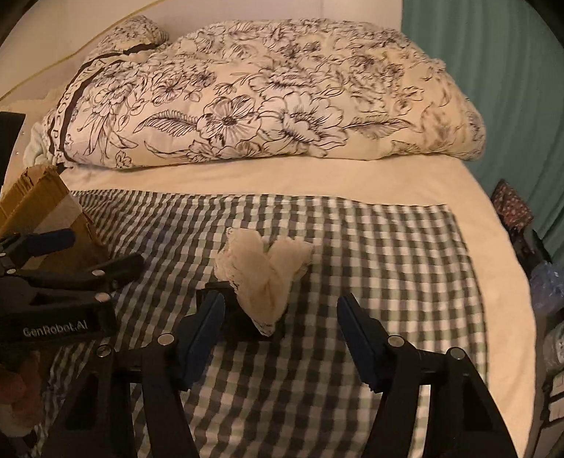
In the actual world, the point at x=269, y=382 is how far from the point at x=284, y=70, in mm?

448 mm

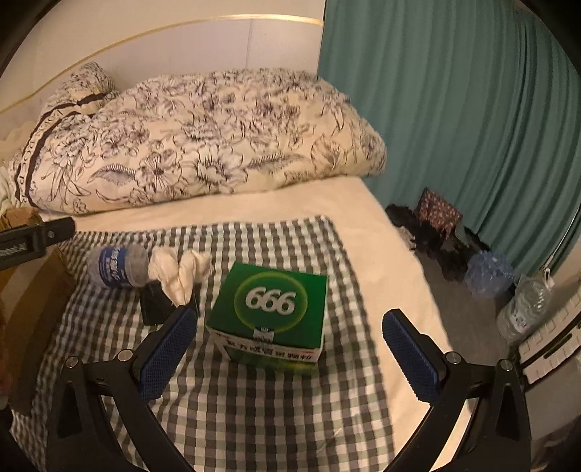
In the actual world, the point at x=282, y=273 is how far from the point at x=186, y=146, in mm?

356 mm

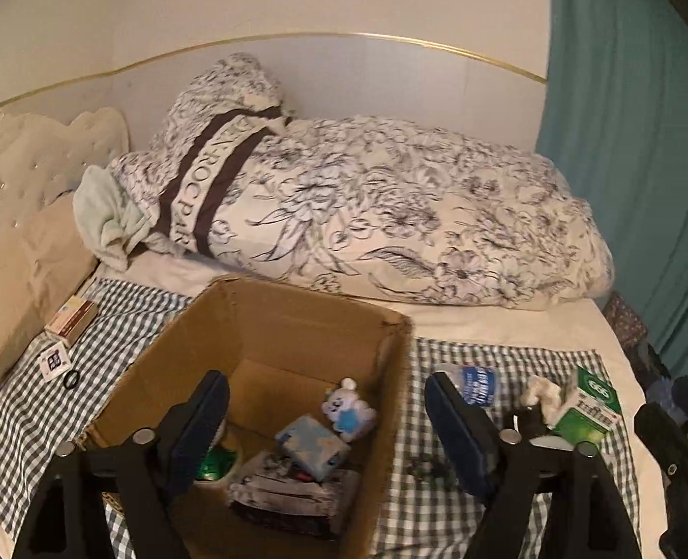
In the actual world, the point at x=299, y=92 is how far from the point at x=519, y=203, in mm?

927 mm

